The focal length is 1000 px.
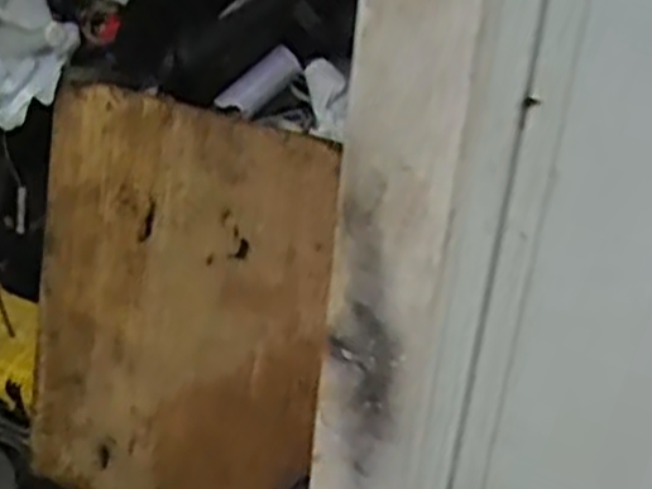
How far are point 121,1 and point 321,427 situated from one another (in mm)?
1163

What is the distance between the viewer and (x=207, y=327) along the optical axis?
153.0 cm

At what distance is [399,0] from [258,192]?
0.777m

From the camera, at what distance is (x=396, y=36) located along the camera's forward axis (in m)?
0.675

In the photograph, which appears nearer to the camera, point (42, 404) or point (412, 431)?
point (412, 431)

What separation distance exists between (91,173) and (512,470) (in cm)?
94.6

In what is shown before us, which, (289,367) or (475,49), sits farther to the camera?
(289,367)

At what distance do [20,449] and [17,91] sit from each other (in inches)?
28.39

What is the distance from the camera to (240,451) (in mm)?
1555

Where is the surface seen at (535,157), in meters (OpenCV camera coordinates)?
(0.143, -0.059, 0.702)

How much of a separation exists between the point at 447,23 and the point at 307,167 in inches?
29.12

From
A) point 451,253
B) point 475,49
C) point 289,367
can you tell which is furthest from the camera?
point 289,367

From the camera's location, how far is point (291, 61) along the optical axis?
1.615m

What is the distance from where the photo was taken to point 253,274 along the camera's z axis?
1.465m

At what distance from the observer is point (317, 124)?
1.482 metres

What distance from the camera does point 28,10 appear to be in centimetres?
154.4

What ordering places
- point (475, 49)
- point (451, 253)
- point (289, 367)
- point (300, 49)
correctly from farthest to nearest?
1. point (300, 49)
2. point (289, 367)
3. point (451, 253)
4. point (475, 49)

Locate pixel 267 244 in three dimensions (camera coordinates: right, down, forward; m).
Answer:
(-0.085, 0.000, 1.442)

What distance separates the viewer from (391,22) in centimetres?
67.1

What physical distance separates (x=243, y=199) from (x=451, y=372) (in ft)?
2.291

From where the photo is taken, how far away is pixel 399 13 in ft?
2.169

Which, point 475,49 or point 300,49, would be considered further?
point 300,49

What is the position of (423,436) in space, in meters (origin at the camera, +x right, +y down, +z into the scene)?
(0.079, 0.156, 0.814)
